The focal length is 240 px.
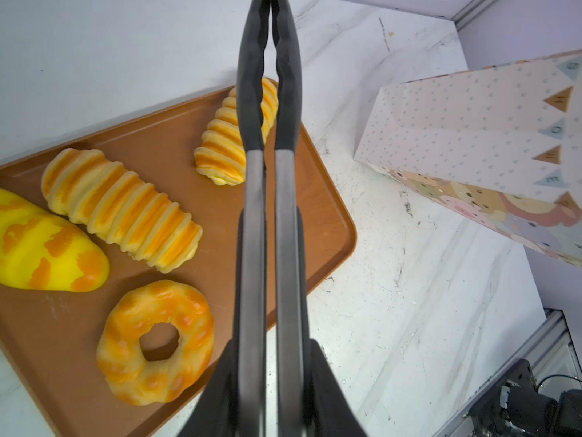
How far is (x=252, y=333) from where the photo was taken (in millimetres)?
61

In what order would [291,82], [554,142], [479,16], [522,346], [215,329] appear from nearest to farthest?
[291,82] < [554,142] < [215,329] < [522,346] < [479,16]

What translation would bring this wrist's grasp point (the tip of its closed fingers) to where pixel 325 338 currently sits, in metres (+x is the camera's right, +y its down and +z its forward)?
(0.054, 0.104, 0.248)

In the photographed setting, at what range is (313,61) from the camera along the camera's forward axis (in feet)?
1.33

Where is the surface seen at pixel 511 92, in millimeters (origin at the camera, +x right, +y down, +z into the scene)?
(204, -110, 243)

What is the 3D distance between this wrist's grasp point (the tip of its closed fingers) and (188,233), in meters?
0.18

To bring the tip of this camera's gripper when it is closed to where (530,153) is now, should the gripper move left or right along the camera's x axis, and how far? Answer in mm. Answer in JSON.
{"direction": "right", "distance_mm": 209}

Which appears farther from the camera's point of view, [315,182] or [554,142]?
[315,182]

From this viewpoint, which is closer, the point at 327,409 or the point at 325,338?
the point at 327,409

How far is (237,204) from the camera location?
12.06 inches

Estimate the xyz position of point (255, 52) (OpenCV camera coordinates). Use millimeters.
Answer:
(-13, -57, 88)

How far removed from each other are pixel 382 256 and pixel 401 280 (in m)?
0.05

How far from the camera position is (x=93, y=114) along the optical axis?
0.25m

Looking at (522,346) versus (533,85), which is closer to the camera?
(533,85)

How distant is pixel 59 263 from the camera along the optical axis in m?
0.19

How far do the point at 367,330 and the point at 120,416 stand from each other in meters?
0.31

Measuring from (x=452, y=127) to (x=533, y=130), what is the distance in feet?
0.24

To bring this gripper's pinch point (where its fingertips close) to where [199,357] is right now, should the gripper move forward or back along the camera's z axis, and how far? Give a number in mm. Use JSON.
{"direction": "forward", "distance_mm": 146}

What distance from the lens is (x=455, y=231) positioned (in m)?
0.51

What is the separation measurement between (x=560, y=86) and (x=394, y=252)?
266mm

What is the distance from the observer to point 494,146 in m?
0.25

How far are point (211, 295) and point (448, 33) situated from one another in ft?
2.50

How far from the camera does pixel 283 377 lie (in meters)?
0.06

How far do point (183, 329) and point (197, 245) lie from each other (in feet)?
0.26

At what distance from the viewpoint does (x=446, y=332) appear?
0.46 metres

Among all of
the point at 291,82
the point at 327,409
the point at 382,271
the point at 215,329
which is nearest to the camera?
the point at 327,409

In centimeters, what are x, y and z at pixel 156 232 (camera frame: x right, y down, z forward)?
(-12.7, 1.2, 22.1)
